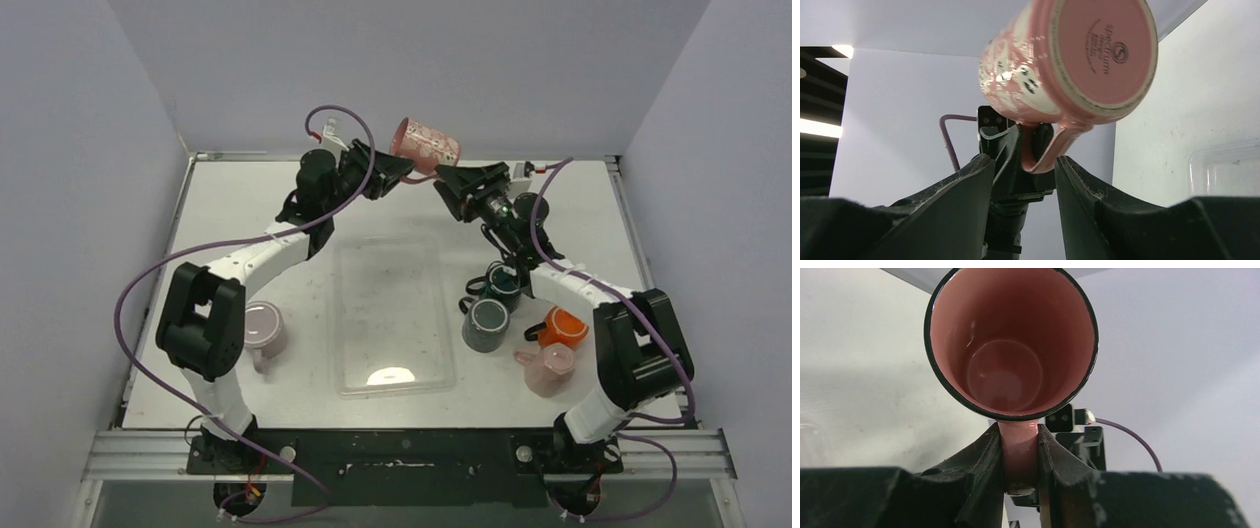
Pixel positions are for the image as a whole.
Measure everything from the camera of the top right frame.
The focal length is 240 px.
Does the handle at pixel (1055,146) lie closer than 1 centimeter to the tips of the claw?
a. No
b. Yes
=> a.
